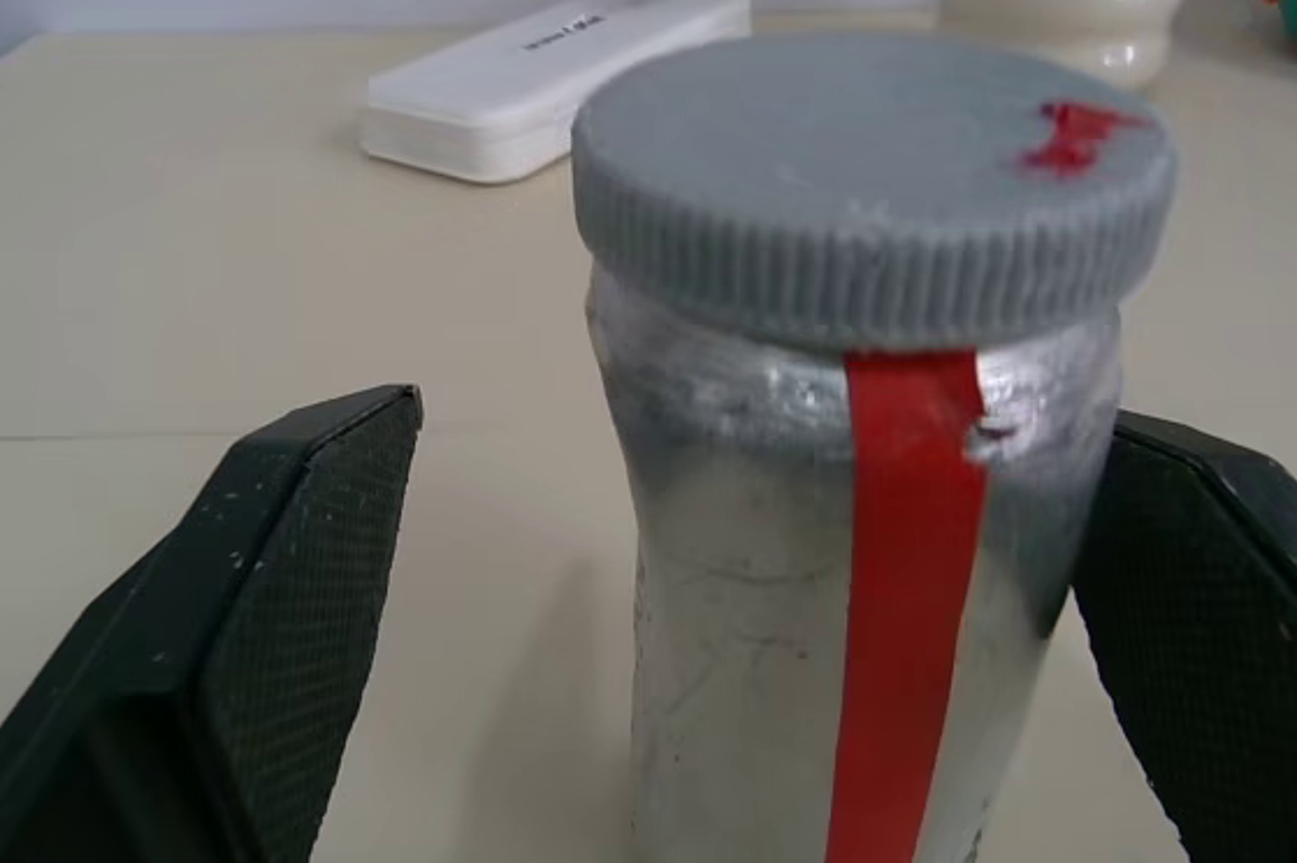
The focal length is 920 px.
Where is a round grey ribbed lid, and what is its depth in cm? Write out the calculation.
Location: (813, 189)
Edges: (576, 191), (1172, 191)
Size in pixels = 1172 − 576 = 596 px
Real size ≈ 4.2 cm
Depth = focal length × real size ÷ size in pixels = 920 × 4.2 ÷ 596 = 6.5 cm
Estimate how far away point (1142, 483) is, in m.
0.076
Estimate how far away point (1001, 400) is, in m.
0.063
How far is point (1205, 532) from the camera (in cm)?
6.9
